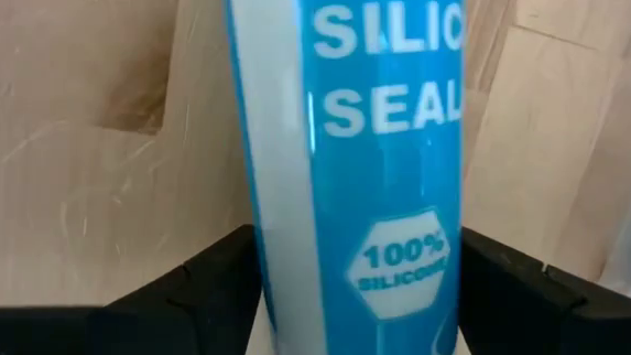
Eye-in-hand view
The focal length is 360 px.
The blue silicone tube @ (x=346, y=171) lies at roughly 6.2 cm from the camera.
Comparing how far the spot at pixel (x=514, y=329) and the spot at pixel (x=567, y=108) are from the camera, the farther is the spot at pixel (x=567, y=108).
Seen from the camera, the spot at pixel (x=566, y=124) lies at a depth of 11.3 cm.
Comparing the spot at pixel (x=286, y=81) and the spot at pixel (x=15, y=153), the smaller distance from the camera belongs to the spot at pixel (x=286, y=81).
Looking at the spot at pixel (x=403, y=333) and the spot at pixel (x=508, y=66), what sits nearer the lens is the spot at pixel (x=403, y=333).
